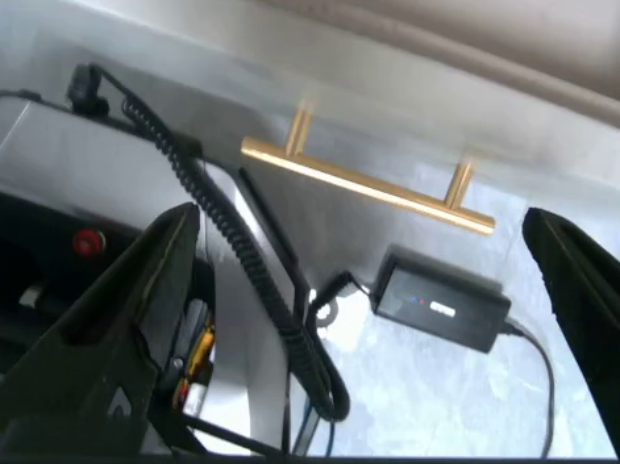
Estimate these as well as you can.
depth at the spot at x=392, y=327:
28.1 inches
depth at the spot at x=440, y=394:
28.9 inches
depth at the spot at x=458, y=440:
29.7 inches
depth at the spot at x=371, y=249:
27.4 inches
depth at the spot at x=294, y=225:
27.5 inches
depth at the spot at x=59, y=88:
27.1 inches
